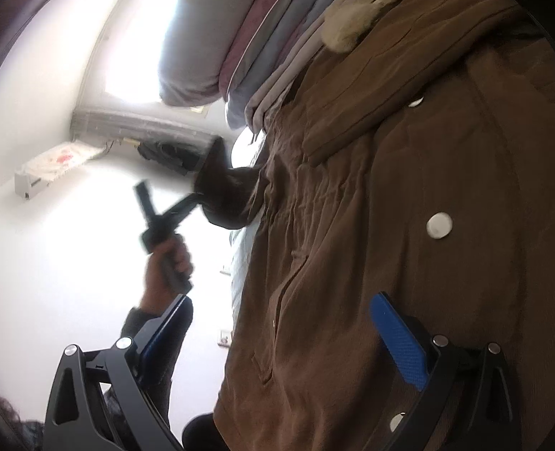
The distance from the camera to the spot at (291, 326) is 17.5 cm.
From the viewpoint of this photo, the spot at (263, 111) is 47.3 cm away.
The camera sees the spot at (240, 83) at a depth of 42.5 cm.
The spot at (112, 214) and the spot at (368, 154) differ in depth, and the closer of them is the spot at (368, 154).
